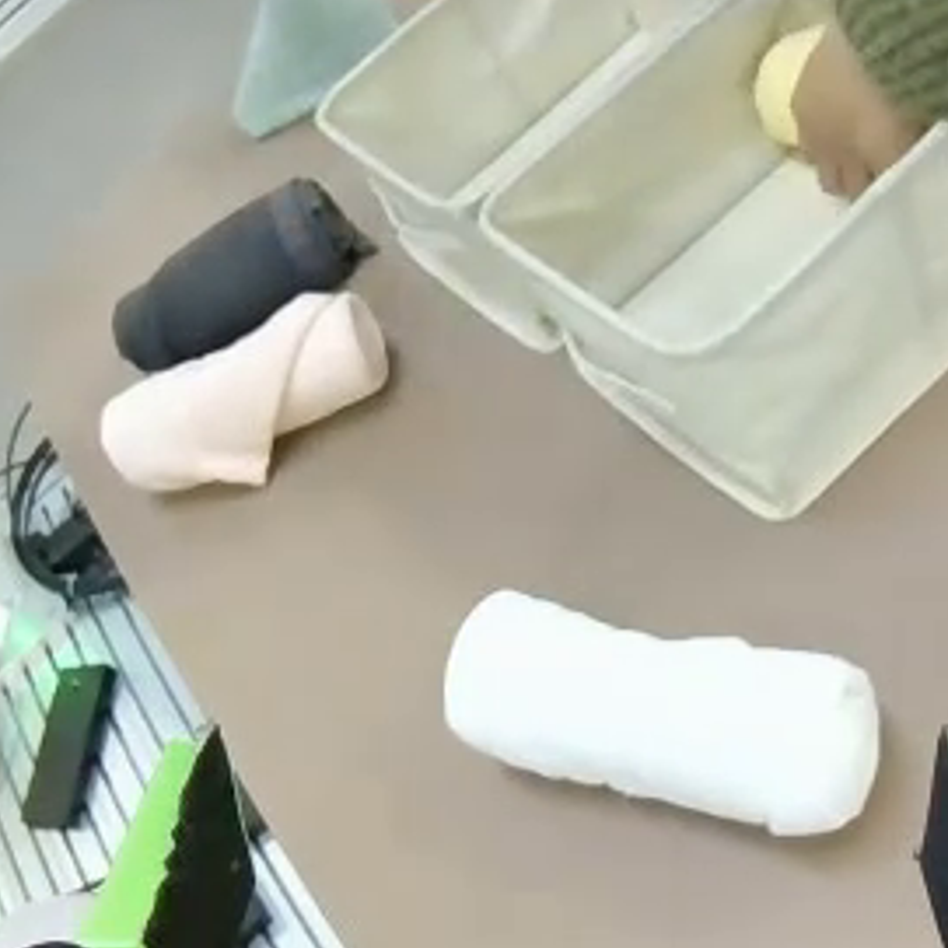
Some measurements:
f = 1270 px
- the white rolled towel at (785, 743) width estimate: 7.5 cm
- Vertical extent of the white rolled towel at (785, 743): 7.9 cm
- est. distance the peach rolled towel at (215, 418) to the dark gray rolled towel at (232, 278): 14.5 cm
